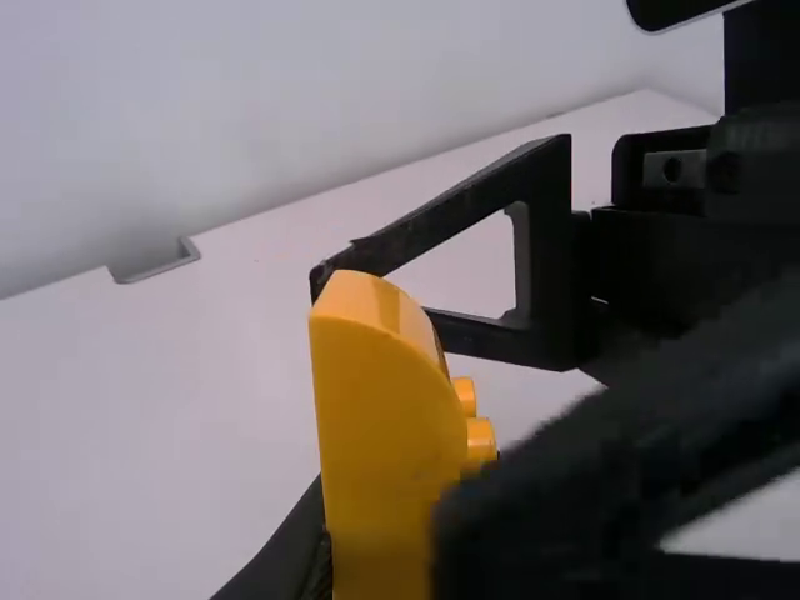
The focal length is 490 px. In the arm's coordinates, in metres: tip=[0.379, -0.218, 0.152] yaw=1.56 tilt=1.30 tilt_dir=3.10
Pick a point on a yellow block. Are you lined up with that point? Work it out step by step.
Yellow block: pixel (381, 438)
Spot straight below the gripper: (413, 481)
Offset right in the image ≈ -0.007 m
Offset up in the image ≈ -0.012 m, ignoring height (the point only appears above the landing spot because of the viewpoint)
Image right, in the arm's axes = (cos(yaw), sin(yaw)) = (cos(1.56), sin(1.56)) = (0.011, 1.000)
Image up, in the arm's axes = (-sin(yaw), cos(yaw)) = (-1.000, 0.011)
Move = offset right · image right + offset up · image up = -0.007 · (0.011, 1.000) + (-0.012) · (-1.000, 0.011) = (0.012, -0.007) m
Goal = tip + move = (0.379, -0.218) + (0.012, -0.007) = (0.391, -0.225) m
Distance to move = √(0.012² + (-0.007)²) = 0.014 m
Lined up (within 0.02 m)? 0.014 < 0.02, so yes
